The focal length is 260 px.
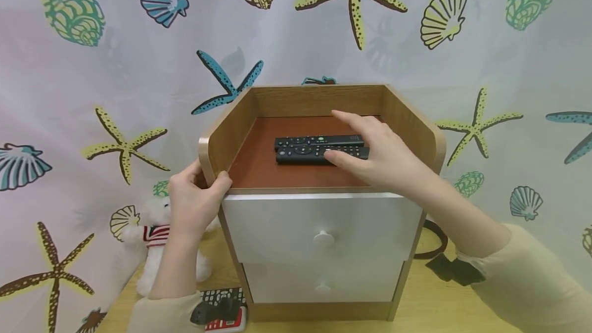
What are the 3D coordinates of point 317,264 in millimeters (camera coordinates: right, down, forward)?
(36, 179, 434)

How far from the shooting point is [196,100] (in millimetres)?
614

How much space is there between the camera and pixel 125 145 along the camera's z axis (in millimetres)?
641

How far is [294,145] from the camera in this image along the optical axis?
42.7cm

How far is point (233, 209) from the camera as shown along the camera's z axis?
1.187 ft

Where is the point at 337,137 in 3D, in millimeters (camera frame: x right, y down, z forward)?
(73, -56, 452)

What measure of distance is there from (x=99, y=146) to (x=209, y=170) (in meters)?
0.432

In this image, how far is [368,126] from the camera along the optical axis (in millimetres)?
279

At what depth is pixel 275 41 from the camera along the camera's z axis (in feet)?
1.763

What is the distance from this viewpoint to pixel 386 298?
50.3cm

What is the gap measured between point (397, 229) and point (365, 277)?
0.470 ft

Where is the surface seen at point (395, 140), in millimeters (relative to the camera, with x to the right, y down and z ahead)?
(101, -29, 261)

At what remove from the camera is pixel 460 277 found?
0.245 metres

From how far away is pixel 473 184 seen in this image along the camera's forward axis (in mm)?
710

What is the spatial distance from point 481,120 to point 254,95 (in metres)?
0.537
